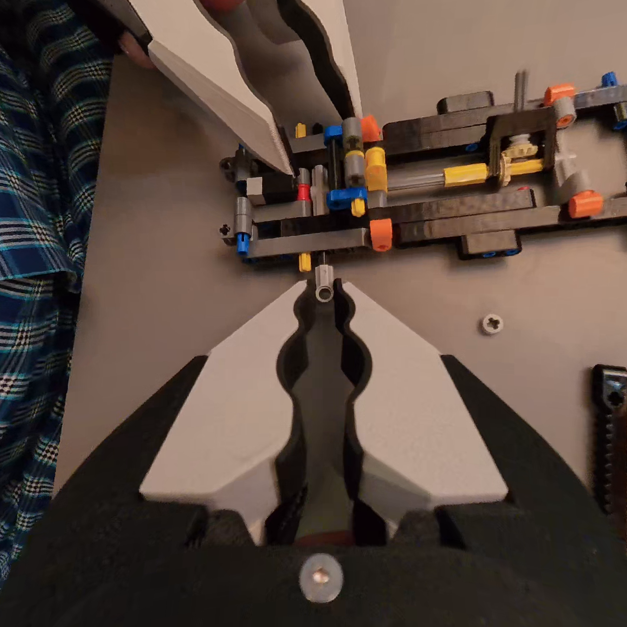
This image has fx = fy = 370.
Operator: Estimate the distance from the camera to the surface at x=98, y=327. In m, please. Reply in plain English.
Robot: About 0.183 m.
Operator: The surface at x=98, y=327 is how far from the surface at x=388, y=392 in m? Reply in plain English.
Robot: Straight line: 0.156 m.
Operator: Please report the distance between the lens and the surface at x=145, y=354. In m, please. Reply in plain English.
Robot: It's 0.175 m away.
